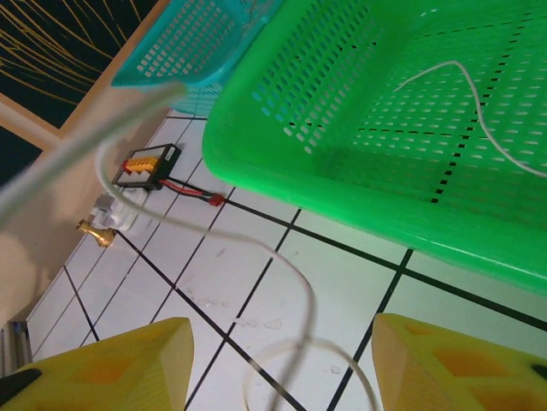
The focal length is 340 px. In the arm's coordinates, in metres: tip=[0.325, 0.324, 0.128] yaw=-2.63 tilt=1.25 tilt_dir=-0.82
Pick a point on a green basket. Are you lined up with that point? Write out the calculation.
Green basket: pixel (310, 128)
Where the gripper would land if lowered straight down: (417, 403)
Error right in the image ≈ -0.020 m
Error up in the image ≈ 0.193 m
Image right, in the arm's axes = (cos(yaw), sin(yaw)) = (cos(-2.63), sin(-2.63)) = (-0.872, -0.490)
Image up, in the arm's axes = (-sin(yaw), cos(yaw)) = (0.490, -0.872)
Move = error right * image right + error up * image up = -0.020 * (-0.872, -0.490) + 0.193 * (0.490, -0.872) = (0.112, -0.158) m
Goal = tip + move = (0.325, 0.324) + (0.112, -0.158) = (0.437, 0.166) m
Length of the move = sqrt(0.112^2 + (-0.158)^2) = 0.194 m
Lined up (within 0.02 m)? 0.194 >= 0.02, so no
